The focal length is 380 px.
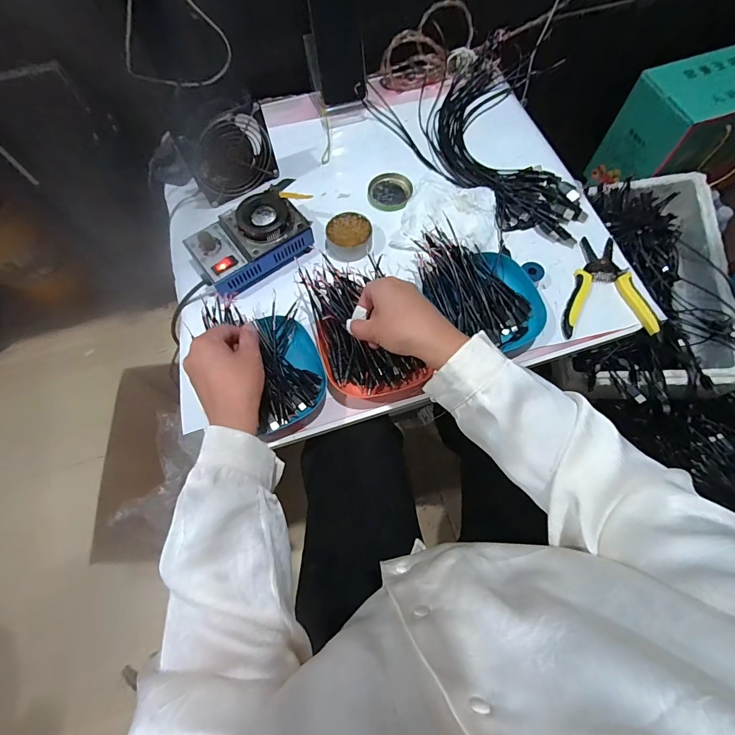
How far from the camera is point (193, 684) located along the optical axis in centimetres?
26.2

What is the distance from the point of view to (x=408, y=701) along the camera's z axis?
0.713 feet

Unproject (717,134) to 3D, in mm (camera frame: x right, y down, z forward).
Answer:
(663, -441, 729)

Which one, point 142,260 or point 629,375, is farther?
point 142,260

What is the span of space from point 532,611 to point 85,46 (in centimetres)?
83.6

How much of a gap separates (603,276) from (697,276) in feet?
1.137

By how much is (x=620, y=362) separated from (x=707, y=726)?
63.1 cm

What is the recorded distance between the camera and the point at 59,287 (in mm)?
1106

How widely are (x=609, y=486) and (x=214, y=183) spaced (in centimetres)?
60.2

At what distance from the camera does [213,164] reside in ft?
1.773

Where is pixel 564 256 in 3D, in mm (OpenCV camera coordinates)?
(272, -154, 532)

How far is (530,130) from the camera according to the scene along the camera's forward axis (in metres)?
0.627

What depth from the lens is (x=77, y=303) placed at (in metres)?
1.161

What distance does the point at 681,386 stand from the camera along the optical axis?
65.4cm

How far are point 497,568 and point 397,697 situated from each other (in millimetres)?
129

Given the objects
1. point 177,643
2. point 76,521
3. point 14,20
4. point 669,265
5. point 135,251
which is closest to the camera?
point 177,643

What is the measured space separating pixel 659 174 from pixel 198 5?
2.862 ft

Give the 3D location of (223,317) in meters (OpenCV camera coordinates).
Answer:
(-0.177, -0.062, 0.473)

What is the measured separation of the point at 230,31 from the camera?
57.0 cm

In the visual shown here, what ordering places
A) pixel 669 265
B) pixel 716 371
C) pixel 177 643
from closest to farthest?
pixel 177 643, pixel 716 371, pixel 669 265

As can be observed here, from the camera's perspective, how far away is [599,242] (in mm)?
536

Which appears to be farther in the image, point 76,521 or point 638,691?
point 76,521
